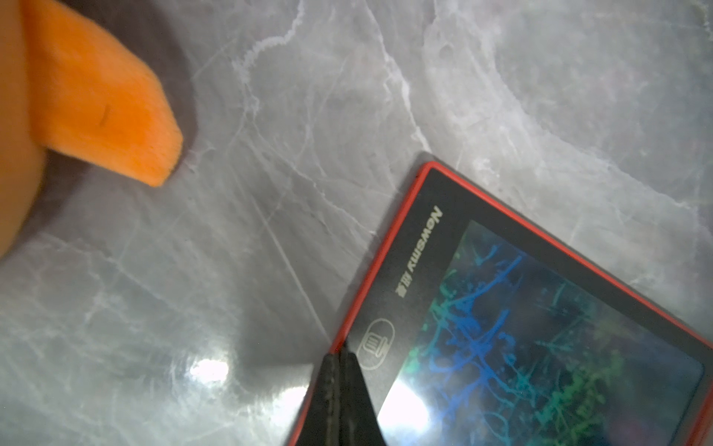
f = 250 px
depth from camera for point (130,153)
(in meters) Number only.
0.074
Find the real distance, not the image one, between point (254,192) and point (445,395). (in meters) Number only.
0.115
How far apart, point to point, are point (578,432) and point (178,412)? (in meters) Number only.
0.186
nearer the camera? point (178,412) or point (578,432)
point (178,412)
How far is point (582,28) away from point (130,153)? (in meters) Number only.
0.187
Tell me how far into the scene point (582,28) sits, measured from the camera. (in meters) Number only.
0.113
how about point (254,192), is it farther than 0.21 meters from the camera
No.
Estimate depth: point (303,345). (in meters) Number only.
0.100
